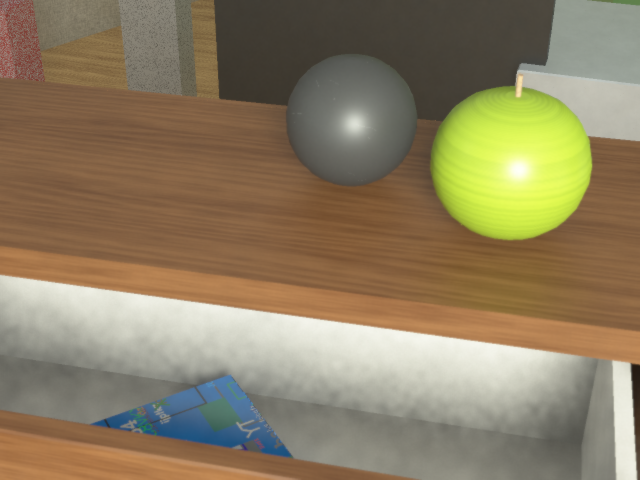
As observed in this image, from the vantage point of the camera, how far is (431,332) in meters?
0.442

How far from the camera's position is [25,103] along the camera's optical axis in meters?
0.605

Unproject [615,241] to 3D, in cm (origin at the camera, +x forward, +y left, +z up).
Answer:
(47.7, -14.0, -0.1)

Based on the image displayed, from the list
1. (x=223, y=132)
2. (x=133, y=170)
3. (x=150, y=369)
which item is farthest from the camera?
(x=150, y=369)

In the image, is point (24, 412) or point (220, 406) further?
point (24, 412)

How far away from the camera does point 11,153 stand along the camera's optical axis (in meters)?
0.550

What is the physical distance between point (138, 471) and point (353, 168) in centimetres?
18.2

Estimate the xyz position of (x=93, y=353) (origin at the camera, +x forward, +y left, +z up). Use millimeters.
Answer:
(614, 139, -69)

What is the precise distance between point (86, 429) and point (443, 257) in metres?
0.178

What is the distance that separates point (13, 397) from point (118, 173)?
0.539ft

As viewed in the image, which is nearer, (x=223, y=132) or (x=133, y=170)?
(x=133, y=170)

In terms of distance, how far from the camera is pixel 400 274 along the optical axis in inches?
17.81

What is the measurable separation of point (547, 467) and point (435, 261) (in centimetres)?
16.3

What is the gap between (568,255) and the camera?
0.466 metres

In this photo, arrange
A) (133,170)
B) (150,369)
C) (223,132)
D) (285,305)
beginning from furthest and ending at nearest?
1. (150,369)
2. (223,132)
3. (133,170)
4. (285,305)

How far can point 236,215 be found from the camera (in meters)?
0.495

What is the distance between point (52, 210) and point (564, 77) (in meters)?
2.014

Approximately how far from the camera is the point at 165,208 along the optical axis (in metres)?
0.501

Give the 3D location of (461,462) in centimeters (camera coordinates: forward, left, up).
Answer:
(55.5, -7.8, -12.3)

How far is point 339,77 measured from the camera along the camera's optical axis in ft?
1.582

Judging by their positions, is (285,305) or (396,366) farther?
(396,366)

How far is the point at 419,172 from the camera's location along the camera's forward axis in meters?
0.534

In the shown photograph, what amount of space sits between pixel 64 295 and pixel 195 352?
85 millimetres
